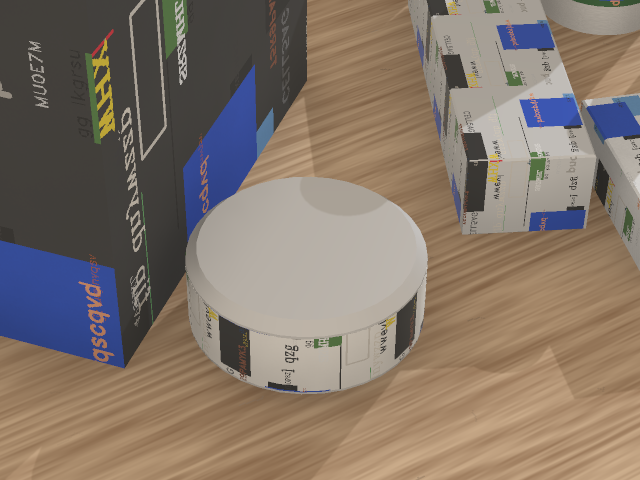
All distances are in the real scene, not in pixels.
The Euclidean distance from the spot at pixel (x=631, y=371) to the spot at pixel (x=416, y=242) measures 88 mm.
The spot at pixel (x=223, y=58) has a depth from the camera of 579 mm.
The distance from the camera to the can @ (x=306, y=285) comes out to 536 mm.
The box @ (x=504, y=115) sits 609 mm from the camera.
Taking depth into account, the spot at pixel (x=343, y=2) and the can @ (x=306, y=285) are 240 mm apart.
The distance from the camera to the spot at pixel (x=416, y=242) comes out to 554 mm.
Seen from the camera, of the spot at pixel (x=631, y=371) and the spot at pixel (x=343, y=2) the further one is the spot at pixel (x=343, y=2).
